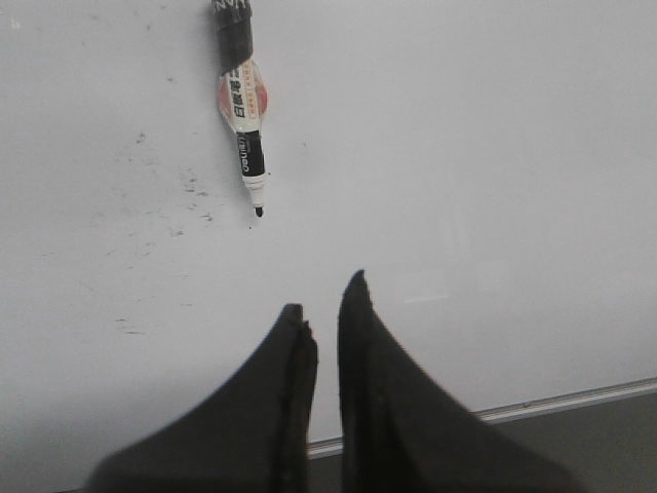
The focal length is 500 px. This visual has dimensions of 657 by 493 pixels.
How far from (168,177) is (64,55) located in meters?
0.088

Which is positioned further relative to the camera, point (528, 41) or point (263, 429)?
point (528, 41)

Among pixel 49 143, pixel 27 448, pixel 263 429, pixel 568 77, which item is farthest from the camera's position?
pixel 27 448

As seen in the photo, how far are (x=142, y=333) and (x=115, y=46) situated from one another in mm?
198

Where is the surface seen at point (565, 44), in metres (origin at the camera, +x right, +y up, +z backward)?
(0.151, 0.115, -0.326)

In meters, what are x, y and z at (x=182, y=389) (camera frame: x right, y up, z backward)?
(-0.115, -0.130, -0.395)

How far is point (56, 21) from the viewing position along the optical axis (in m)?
0.279

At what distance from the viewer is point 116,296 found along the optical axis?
35.3 cm

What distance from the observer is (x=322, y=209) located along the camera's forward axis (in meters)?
0.349

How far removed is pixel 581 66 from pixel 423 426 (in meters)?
0.331

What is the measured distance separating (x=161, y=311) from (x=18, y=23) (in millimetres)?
199

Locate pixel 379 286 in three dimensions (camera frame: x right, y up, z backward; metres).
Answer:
(0.038, -0.048, -0.383)

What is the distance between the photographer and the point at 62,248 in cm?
33.3

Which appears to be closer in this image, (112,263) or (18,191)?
(18,191)

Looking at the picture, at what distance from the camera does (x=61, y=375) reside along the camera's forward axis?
37.4 centimetres

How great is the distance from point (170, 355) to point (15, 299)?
111 millimetres

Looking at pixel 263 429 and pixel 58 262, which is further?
pixel 58 262

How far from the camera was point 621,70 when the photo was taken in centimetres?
33.9

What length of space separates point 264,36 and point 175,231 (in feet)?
0.456

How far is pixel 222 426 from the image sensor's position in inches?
2.68

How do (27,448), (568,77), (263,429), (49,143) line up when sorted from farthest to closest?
(27,448) → (568,77) → (49,143) → (263,429)

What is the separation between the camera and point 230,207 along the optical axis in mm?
338

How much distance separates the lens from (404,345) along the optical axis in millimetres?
411
